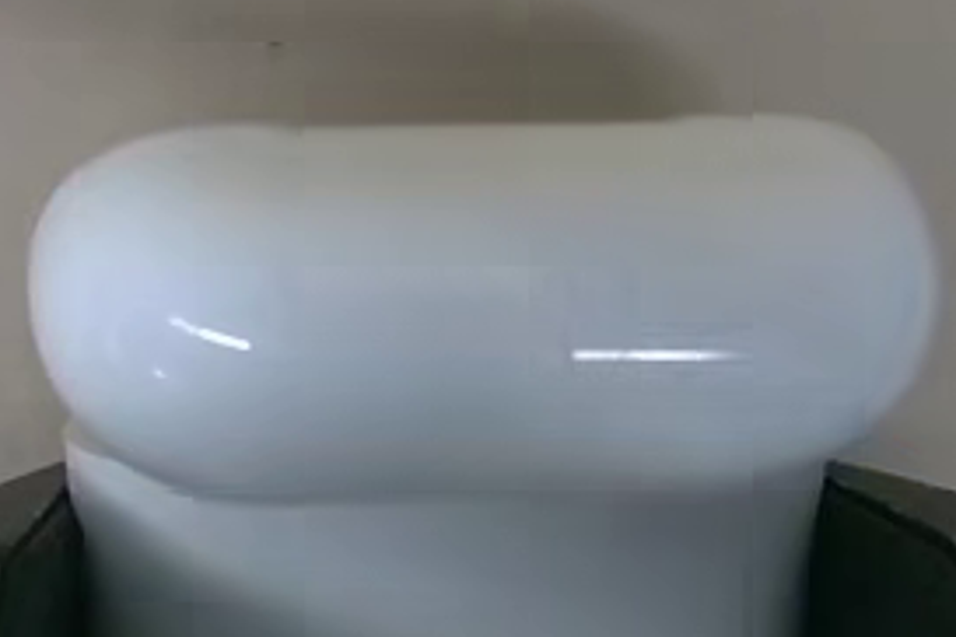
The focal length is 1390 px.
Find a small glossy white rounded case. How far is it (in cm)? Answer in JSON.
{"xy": [463, 414], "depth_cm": 7.5}
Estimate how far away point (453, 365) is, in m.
0.07
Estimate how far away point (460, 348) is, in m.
0.07
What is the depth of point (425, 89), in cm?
8.9
